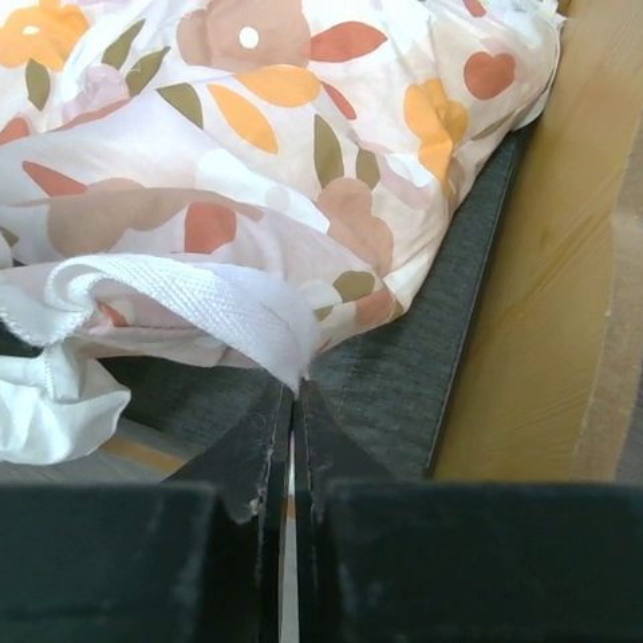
Would you need to slide right to line up with the white strap near (239, 302)? Return a boolean.
false
